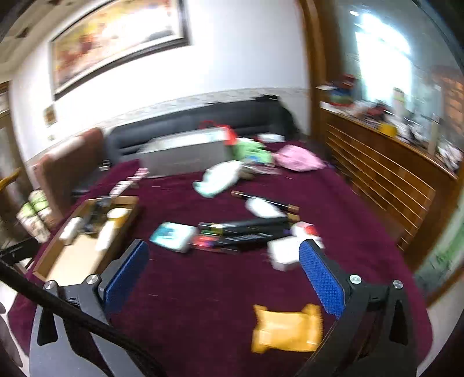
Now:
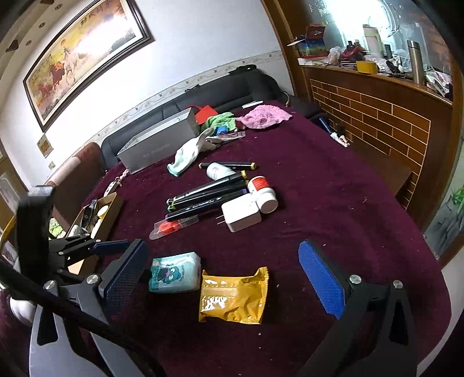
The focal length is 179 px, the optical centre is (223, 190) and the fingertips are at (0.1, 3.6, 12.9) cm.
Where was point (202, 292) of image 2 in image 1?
[260, 325]
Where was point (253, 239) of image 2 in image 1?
[298, 280]
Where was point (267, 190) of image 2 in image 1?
[317, 238]
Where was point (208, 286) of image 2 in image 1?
[265, 321]
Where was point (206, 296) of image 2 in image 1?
[264, 329]
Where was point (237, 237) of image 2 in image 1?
[283, 276]
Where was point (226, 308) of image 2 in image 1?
[283, 340]
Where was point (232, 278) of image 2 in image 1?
[286, 314]
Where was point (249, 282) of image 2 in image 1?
[302, 318]
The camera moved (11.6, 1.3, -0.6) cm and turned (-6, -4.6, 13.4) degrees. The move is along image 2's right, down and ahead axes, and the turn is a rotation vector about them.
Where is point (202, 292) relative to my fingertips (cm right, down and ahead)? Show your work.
Same point in image 1: (260, 325)
Lens distortion: too large to triangulate
Depth by eye ≈ 17.3 cm
Right of the camera ≈ -2.2 cm
Down from the camera ≈ 11.1 cm
From the fingertips = (right, down, depth) - fingertips = (-2.2, 11.1, 17.3) - (0.1, 3.6, 12.9) = (-2.3, 7.5, 4.4) cm
Between the fingers? no
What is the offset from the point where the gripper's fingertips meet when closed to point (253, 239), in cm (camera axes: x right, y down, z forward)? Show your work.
Same point in image 1: (298, 280)
Lens distortion: too large to triangulate
Depth by eye ≈ 23.6 cm
Right of the camera ≈ 4.2 cm
Down from the camera ≈ 6.7 cm
From the fingertips = (right, down, depth) - fingertips = (4.2, 6.7, 23.6) - (0.1, 3.6, 12.9) = (4.1, 3.1, 10.7) cm
Between the fingers? no
